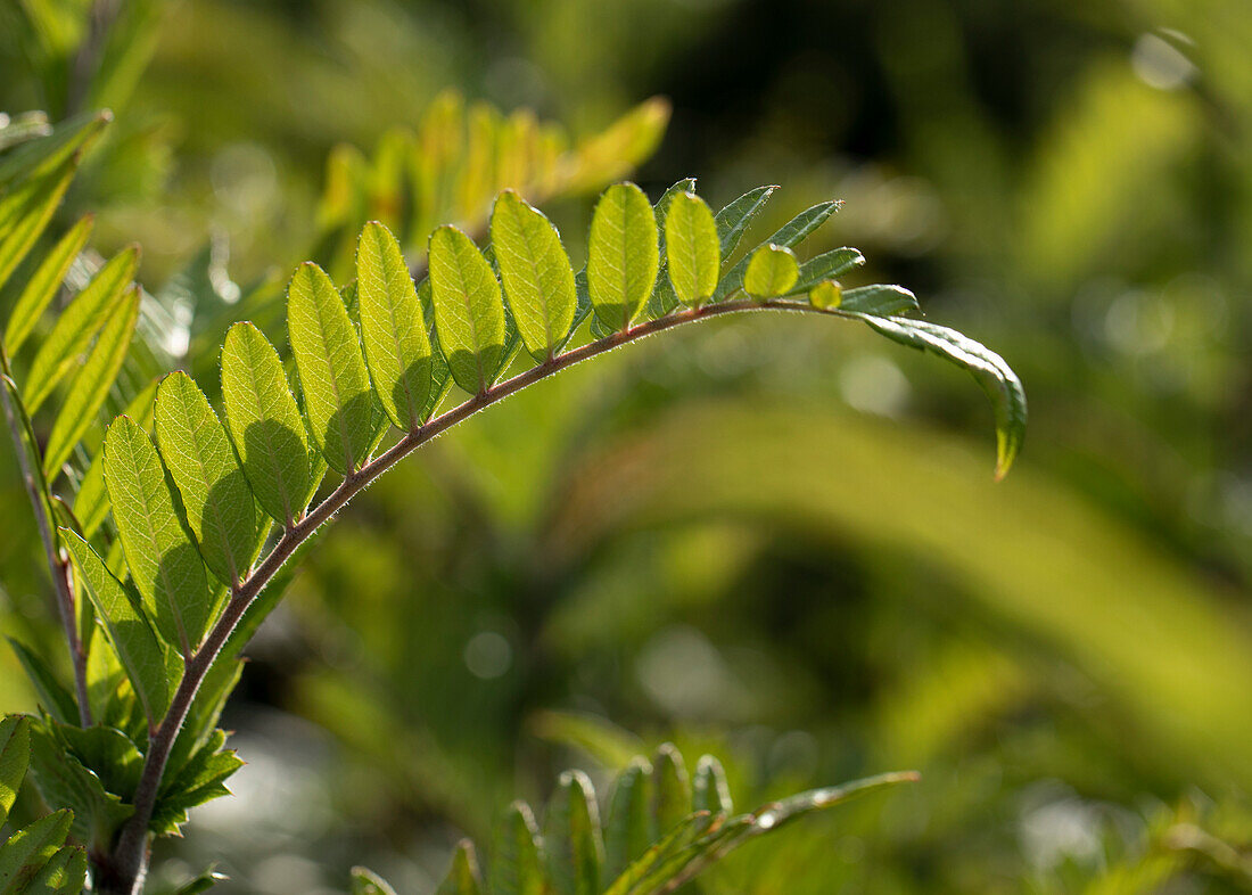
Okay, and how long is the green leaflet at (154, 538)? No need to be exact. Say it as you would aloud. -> two centimetres
